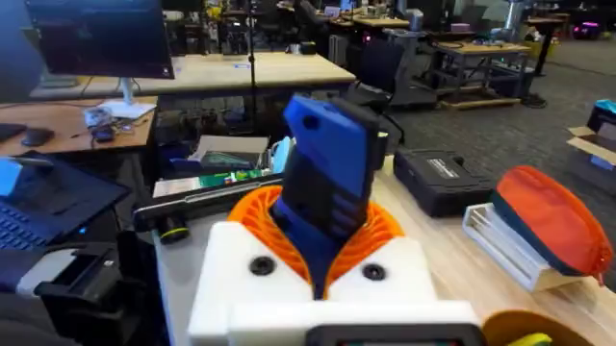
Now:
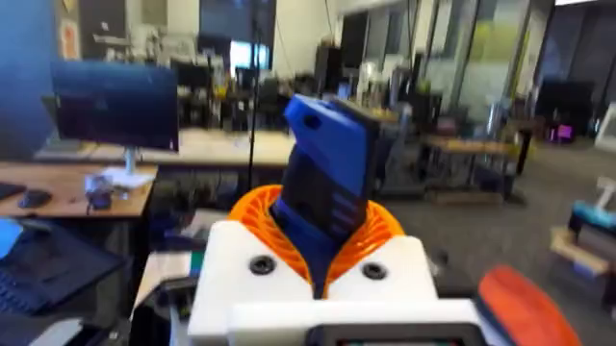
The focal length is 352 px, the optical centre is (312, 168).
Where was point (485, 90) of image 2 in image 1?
out of view
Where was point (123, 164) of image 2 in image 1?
[121, 96]
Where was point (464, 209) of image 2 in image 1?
[478, 114]
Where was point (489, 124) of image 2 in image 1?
[507, 23]
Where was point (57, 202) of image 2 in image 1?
[59, 138]
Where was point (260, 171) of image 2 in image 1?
[265, 91]
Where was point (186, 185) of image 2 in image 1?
[192, 112]
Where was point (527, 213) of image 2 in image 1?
[545, 114]
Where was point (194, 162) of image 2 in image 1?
[195, 88]
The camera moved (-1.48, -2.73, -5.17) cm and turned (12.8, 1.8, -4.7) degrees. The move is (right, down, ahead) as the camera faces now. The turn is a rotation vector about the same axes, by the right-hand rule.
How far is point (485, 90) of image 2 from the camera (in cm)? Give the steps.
Same point in image 1: out of view, so can't triangulate
Estimated depth ≈ 499.5 cm
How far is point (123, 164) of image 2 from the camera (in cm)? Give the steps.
Same point in image 1: (121, 96)
Lens distortion: small
With the camera's turn undone = (121, 96) rotated by (-12.8, -1.8, 4.7) degrees = (115, 159)
Shift in x = 115 − 123 = -8 px, too small to triangulate
Estimated depth ≈ 184.7 cm
